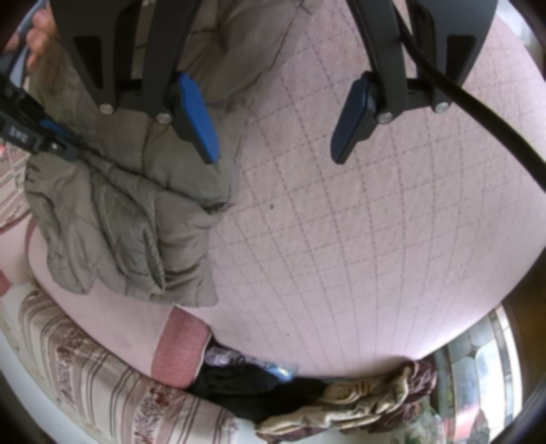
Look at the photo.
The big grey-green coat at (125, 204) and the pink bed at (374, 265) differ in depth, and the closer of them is the big grey-green coat.
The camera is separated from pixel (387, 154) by 15.0 cm.
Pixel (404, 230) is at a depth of 18.4 cm.
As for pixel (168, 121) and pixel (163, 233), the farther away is pixel (163, 233).
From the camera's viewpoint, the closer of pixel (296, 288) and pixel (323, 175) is pixel (323, 175).
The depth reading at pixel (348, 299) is 25.7 cm.
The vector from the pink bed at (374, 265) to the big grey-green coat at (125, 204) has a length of 27.6 cm.
